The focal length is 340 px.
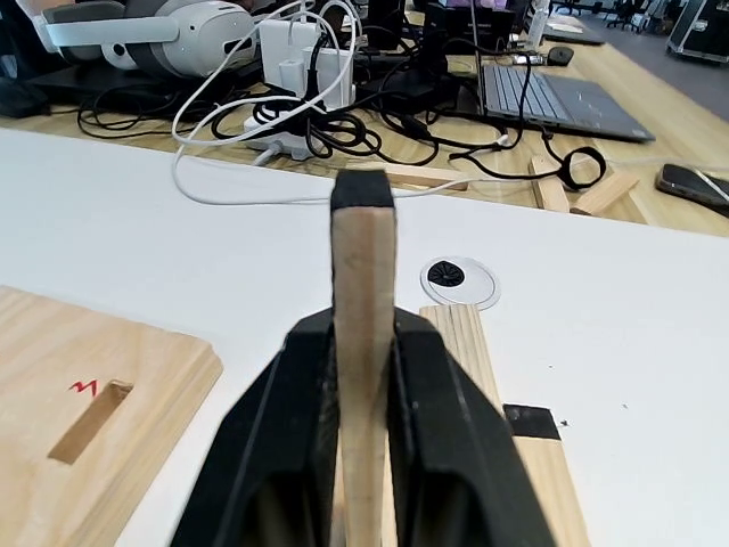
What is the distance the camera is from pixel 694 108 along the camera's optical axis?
2.100ft

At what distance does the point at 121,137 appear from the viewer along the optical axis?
0.405 meters

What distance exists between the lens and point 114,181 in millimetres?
324

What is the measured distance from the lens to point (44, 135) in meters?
0.383

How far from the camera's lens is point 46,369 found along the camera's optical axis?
6.36 inches

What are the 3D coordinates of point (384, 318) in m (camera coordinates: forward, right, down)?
(0.071, 0.004, 0.005)

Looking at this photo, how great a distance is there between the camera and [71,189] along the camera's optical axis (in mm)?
312

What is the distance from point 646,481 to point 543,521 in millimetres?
167

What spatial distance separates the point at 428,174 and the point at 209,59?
1.094ft

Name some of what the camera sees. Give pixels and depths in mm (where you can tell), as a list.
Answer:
- short wooden bar (362, 274): 67 mm
- round cable grommet (458, 280)

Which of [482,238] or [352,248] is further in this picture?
[482,238]

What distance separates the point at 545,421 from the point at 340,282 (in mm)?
152

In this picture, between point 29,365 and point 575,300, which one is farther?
point 575,300

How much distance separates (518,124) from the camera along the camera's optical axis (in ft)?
1.654

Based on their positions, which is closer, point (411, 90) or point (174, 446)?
point (174, 446)

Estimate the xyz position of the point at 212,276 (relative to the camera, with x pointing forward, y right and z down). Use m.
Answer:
(0.245, -0.108, -0.013)

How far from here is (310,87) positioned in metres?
0.414

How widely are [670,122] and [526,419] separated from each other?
0.679 m
